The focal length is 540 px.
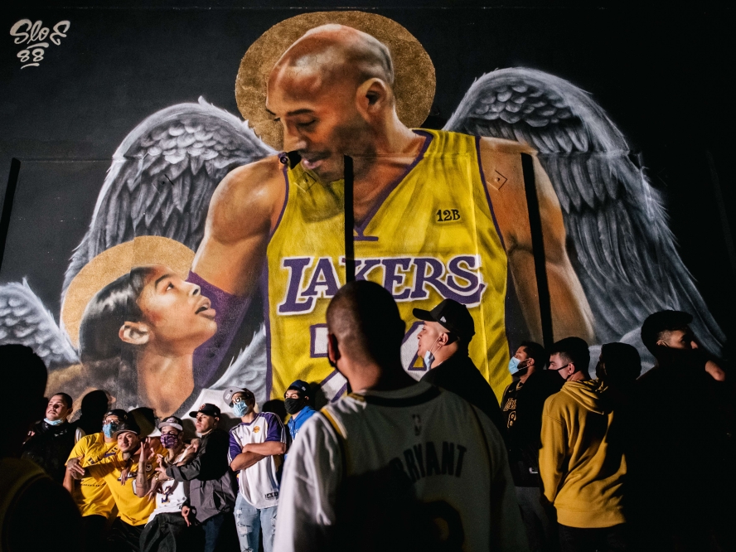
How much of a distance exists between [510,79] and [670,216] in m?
2.92

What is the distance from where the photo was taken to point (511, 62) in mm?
7917

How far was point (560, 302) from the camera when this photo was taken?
693 centimetres

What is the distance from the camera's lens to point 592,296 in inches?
276

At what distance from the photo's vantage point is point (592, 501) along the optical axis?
3.64m

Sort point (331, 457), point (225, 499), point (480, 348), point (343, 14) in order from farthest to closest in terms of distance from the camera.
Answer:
point (343, 14)
point (480, 348)
point (225, 499)
point (331, 457)

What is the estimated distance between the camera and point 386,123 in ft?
24.4

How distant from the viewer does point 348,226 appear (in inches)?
276

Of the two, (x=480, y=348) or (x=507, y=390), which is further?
(x=480, y=348)

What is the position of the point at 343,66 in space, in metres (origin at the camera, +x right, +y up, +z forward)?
(-0.35, 2.95, 7.54)

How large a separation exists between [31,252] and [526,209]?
6.60 meters

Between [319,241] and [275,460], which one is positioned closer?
[275,460]

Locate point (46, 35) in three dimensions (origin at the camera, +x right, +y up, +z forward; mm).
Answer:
(-4820, 3604, 7862)

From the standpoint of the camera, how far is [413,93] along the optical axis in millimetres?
7585

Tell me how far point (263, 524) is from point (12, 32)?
7960 mm

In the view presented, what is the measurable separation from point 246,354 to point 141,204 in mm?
2532

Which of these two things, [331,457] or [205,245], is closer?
[331,457]

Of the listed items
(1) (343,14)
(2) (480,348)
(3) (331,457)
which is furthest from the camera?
(1) (343,14)

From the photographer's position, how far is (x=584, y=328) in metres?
6.87

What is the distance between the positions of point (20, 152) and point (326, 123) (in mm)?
4347

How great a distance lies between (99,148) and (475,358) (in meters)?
5.83

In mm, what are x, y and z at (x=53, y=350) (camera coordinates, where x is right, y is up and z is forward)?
(-3936, -928, 6576)

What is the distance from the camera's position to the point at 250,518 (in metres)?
5.18
